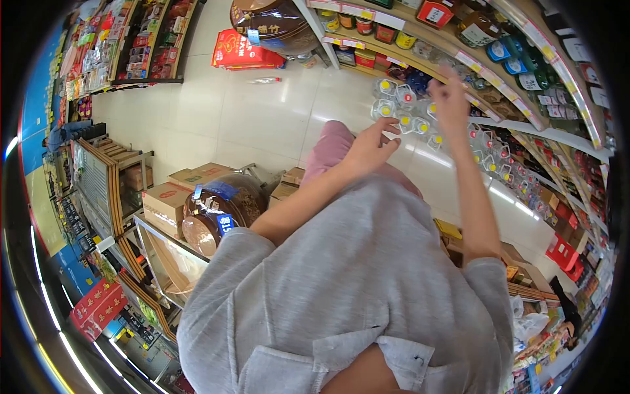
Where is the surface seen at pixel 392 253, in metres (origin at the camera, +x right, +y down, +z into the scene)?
(0.119, 0.078, 0.282)

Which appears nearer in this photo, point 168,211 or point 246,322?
point 246,322

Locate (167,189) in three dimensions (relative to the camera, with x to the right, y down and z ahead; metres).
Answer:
(-1.019, -0.087, 1.151)

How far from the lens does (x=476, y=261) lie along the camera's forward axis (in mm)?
272

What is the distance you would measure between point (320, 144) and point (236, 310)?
656 mm

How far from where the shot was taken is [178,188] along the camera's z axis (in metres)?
1.205

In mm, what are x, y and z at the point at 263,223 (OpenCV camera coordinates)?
(-95, 41, 381)

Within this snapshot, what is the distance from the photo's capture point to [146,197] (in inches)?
40.42

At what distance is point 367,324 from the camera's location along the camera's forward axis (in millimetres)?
181

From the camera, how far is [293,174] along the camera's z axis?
1461mm

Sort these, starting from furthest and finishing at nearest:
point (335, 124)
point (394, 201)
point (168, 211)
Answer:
point (168, 211) → point (335, 124) → point (394, 201)

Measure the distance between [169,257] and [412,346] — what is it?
1.669 m

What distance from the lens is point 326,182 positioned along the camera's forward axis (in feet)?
1.253

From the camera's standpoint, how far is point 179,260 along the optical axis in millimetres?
1259

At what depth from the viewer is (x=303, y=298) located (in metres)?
0.202

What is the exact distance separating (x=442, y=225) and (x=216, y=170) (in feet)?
6.567

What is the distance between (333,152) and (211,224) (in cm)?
68.1

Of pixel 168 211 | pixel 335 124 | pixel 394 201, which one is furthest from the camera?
pixel 168 211

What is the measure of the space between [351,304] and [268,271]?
0.112 meters

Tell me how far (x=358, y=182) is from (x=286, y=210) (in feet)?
0.587

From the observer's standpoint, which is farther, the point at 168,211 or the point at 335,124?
the point at 168,211

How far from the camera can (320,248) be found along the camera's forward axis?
269mm
